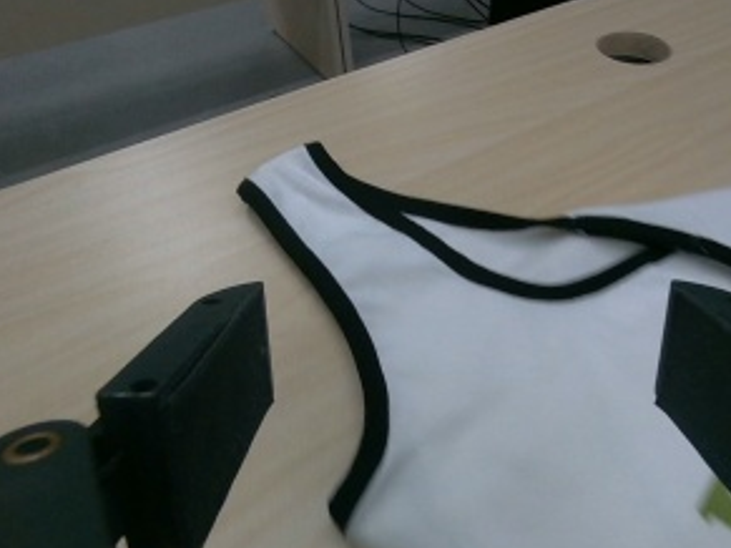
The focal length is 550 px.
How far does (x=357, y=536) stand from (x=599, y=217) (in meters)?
0.164

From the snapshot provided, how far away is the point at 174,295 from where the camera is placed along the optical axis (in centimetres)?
24.0

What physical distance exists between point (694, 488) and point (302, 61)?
6.297 feet

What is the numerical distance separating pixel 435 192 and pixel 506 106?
0.090 metres

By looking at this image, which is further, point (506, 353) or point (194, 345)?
point (506, 353)

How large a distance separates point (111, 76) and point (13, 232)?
183.1cm

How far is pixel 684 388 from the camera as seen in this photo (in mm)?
88

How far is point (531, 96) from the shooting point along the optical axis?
0.323 meters

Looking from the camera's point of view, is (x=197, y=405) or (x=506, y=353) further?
(x=506, y=353)

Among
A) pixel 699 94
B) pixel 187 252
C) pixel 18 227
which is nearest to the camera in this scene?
pixel 187 252

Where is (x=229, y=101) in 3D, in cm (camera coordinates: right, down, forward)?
(-41.2, -53.2, 173.1)

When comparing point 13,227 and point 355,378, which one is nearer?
point 355,378

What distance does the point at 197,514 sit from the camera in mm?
75

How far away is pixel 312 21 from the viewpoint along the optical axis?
1688mm

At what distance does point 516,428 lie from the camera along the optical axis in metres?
0.180

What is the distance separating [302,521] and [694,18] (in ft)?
1.407

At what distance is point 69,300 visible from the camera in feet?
0.803

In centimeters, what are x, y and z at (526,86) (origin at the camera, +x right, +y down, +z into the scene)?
(10.1, -11.7, 33.1)

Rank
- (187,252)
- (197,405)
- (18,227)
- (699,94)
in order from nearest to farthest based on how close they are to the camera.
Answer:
(197,405)
(187,252)
(18,227)
(699,94)

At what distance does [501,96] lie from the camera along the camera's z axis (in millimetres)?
326

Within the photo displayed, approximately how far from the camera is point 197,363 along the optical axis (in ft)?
0.250

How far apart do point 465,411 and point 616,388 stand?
5.4cm

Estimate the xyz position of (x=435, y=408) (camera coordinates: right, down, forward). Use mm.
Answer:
(25, 47, 190)
